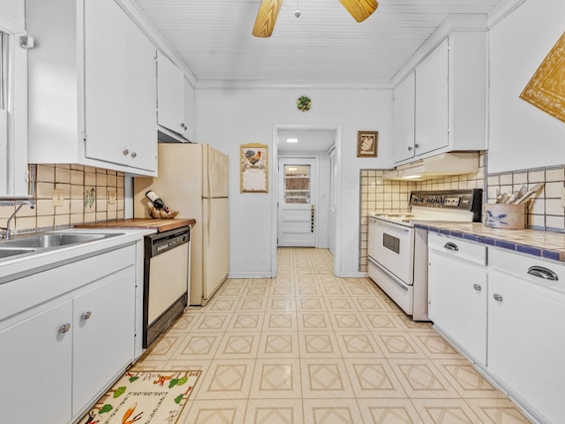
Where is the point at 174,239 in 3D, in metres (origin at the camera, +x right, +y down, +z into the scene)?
(-0.83, 0.21, 2.12)

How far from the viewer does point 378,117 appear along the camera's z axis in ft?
11.0

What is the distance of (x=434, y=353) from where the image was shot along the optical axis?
1791 mm

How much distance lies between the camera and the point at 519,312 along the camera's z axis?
4.11 feet

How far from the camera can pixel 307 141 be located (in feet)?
15.2

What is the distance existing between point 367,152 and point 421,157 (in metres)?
0.82

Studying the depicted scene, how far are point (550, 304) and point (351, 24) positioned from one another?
2.28 meters

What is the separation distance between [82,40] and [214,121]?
1.90 metres

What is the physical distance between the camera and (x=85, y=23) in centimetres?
151

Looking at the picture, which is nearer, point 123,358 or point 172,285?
point 123,358

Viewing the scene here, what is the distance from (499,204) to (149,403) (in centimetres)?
237

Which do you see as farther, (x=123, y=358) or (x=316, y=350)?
(x=316, y=350)

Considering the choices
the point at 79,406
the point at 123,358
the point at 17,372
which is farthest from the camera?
the point at 123,358

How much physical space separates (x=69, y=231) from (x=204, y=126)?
209cm

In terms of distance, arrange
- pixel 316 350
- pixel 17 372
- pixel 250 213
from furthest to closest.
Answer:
1. pixel 250 213
2. pixel 316 350
3. pixel 17 372

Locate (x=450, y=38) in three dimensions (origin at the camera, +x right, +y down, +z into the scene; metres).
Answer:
(1.36, -1.41, 2.16)

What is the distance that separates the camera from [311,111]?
11.0 feet

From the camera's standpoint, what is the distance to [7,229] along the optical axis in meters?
1.37

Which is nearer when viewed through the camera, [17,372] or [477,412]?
[17,372]

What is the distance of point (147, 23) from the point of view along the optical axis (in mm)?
2212

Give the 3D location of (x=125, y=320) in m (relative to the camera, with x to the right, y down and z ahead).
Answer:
(-0.88, 0.61, 1.55)

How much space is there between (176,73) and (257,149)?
1154 millimetres

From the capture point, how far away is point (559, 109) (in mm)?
1577
